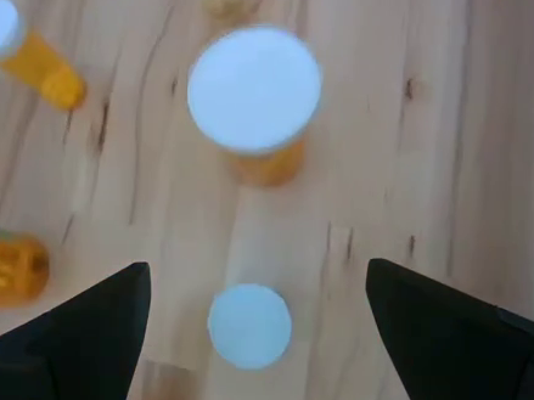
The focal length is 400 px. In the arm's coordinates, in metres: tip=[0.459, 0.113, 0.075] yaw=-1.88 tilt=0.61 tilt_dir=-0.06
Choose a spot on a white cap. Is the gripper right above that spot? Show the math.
White cap: pixel (256, 77)
Where the gripper would land: (260, 280)
Error right in the picture ≈ 0.001 m
Error up in the picture ≈ 0.064 m
Picture right, in the arm's axes = (cos(yaw), sin(yaw)) = (cos(-1.88), sin(-1.88)) = (-0.304, -0.953)
Picture up, in the arm's axes = (-sin(yaw), cos(yaw)) = (0.953, -0.304)
Move = error right × picture right + error up × picture up = 0.001 × (-0.304, -0.953) + 0.064 × (0.953, -0.304) = (0.061, -0.020) m
New position = tip + move = (0.459, 0.113) + (0.061, -0.020) = (0.520, 0.093) m
Length of the move = √(0.061² + (-0.020)²) = 0.064 m
Lined up (within 0.02 m)? 0.064 ≥ 0.02, so no
